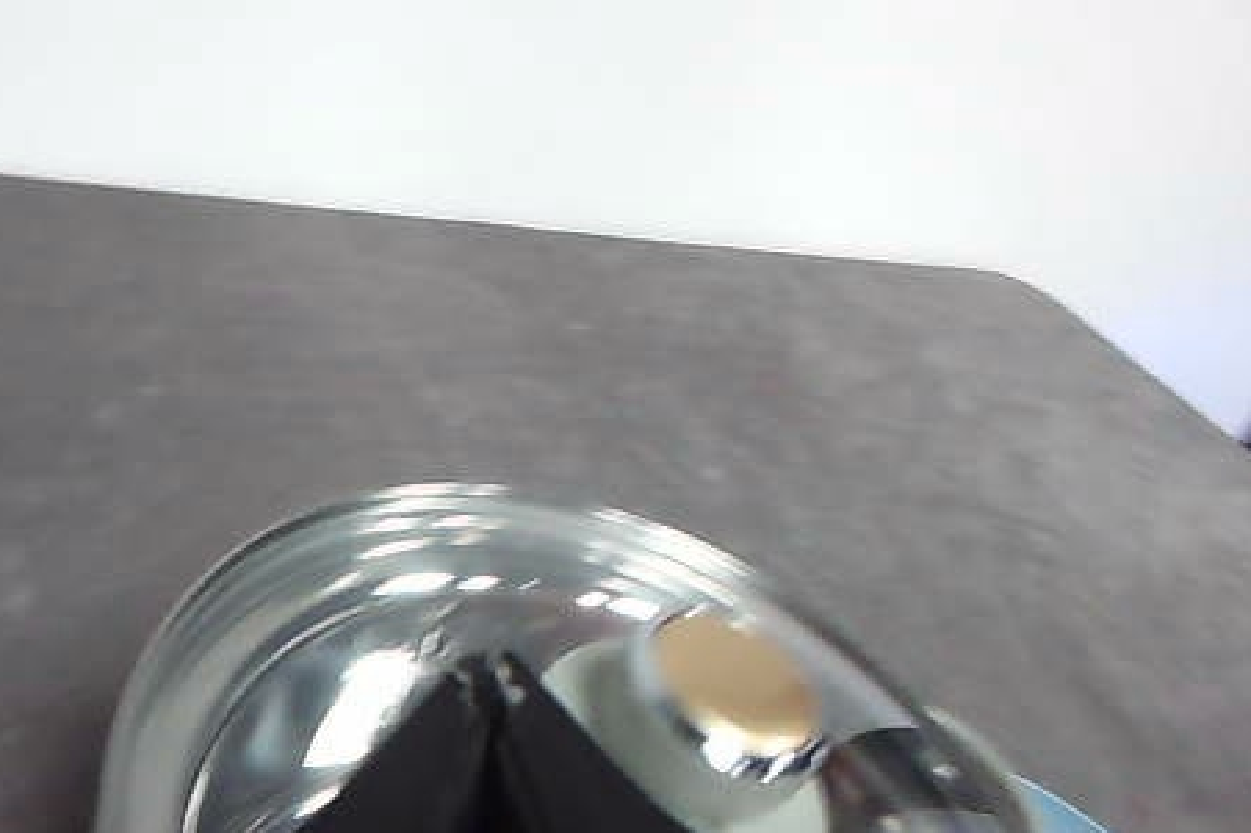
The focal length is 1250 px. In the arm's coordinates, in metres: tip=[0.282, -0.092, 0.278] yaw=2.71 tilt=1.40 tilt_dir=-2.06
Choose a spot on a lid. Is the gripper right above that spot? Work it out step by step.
Lid: at (411, 662)
Where the gripper would land: below the image
Error right in the image ≈ 0.022 m
Error up in the image ≈ 0.176 m
Image right, in the arm's axes = (cos(yaw), sin(yaw)) = (cos(2.71), sin(2.71)) = (-0.908, 0.418)
Image up, in the arm's axes = (-sin(yaw), cos(yaw)) = (-0.418, -0.908)
Move = error right × image right + error up × image up = 0.022 × (-0.908, 0.418) + 0.176 × (-0.418, -0.908) = (-0.094, -0.151) m
Goal = tip + move = (0.282, -0.092) + (-0.094, -0.151) = (0.188, -0.243) m
Distance to move = √((-0.094)² + (-0.151)²) = 0.178 m
Lined up (within 0.02 m)? 0.178 ≥ 0.02, so no
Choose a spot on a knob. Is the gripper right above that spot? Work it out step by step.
Knob: at (732, 690)
Where the gripper would land: below the image
Error right in the image ≈ 0.072 m
Error up in the image ≈ 0.093 m
Image right, in the arm's axes = (cos(yaw), sin(yaw)) = (cos(2.71), sin(2.71)) = (-0.908, 0.418)
Image up, in the arm's axes = (-sin(yaw), cos(yaw)) = (-0.418, -0.908)
Move = error right × image right + error up × image up = 0.072 × (-0.908, 0.418) + 0.093 × (-0.418, -0.908) = (-0.104, -0.054) m
Goal = tip + move = (0.282, -0.092) + (-0.104, -0.054) = (0.178, -0.146) m
Distance to move = √((-0.104)² + (-0.054)²) = 0.117 m
Lined up (within 0.02 m)? 0.117 ≥ 0.02, so no
